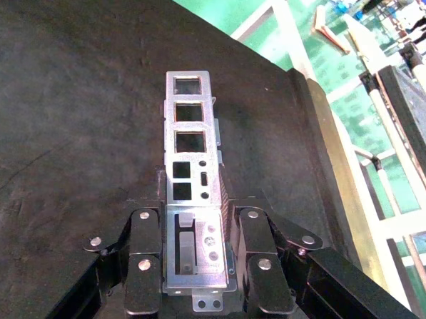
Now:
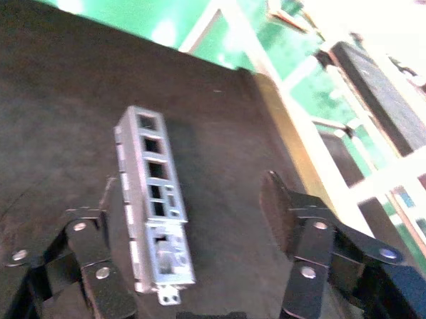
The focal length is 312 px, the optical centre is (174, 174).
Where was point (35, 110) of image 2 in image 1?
[70, 65]
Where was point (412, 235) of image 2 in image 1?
[421, 278]
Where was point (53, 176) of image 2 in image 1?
[78, 144]
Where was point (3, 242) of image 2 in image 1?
[5, 211]
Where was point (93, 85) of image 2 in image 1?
[138, 52]
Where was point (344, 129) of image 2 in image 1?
[370, 158]
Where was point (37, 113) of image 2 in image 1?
[72, 69]
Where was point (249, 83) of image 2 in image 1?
[300, 88]
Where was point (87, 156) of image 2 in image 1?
[119, 129]
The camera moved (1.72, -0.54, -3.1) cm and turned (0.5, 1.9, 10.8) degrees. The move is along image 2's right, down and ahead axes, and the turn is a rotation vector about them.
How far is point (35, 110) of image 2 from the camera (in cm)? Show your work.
In image 1: (70, 65)
Lens distortion: small
Without the rotation = (70, 65) rotated by (-0.5, -1.9, -10.8) degrees = (40, 89)
Parallax in y = 89 − 110 = -21 px
Pixels from centre = 89 − 174 = -85 px
Depth = (focal length × move down − pixels from centre × move ahead) ÷ parallax = (312 × (-0.54) − (-85) × (-3.1)) ÷ (-21) = (-168.48 − 263.5) ÷ (-21) = -431.98 ÷ (-21) = 20.6 cm
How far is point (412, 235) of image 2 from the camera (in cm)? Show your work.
In image 1: (421, 278)
Lens distortion: small
Without the rotation = (421, 278) rotated by (-0.5, -1.9, -10.8) degrees = (420, 232)
Parallax in x = 420 − 412 = 8 px, too small to triangulate
Depth ≈ 150.4 cm
